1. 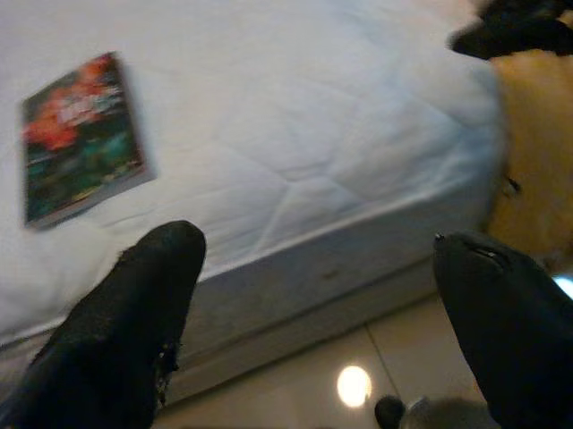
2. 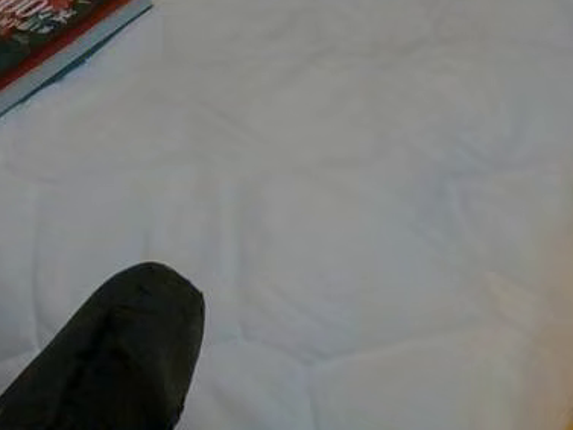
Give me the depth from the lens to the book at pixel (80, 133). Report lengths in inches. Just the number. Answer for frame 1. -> 16.3
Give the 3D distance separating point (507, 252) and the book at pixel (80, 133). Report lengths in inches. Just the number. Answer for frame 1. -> 17.8
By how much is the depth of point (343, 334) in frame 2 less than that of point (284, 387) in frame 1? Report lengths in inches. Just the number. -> 22.1
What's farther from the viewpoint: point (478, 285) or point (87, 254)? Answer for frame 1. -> point (87, 254)
